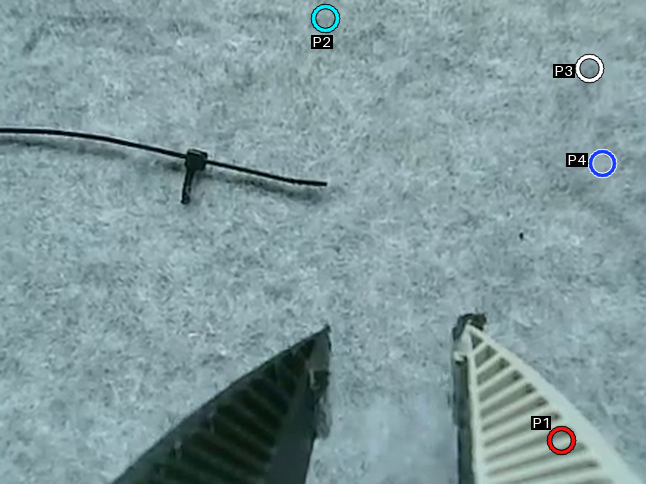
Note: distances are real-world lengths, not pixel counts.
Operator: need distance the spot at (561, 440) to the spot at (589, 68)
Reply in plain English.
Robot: The vector from the spot at (561, 440) to the spot at (589, 68) has a length of 96mm.
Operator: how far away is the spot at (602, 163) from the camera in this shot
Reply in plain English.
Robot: Looking through the camera, the spot at (602, 163) is about 152mm away.
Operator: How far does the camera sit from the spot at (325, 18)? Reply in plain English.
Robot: Seen from the camera, the spot at (325, 18) lies at a depth of 171mm.
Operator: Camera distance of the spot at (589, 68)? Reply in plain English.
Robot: In camera coordinates, the spot at (589, 68) has a depth of 155mm.
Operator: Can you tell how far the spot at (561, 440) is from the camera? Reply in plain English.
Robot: The spot at (561, 440) sits 96mm from the camera.
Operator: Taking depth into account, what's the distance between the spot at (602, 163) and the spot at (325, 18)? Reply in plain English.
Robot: The distance of the spot at (602, 163) from the spot at (325, 18) is about 77mm.
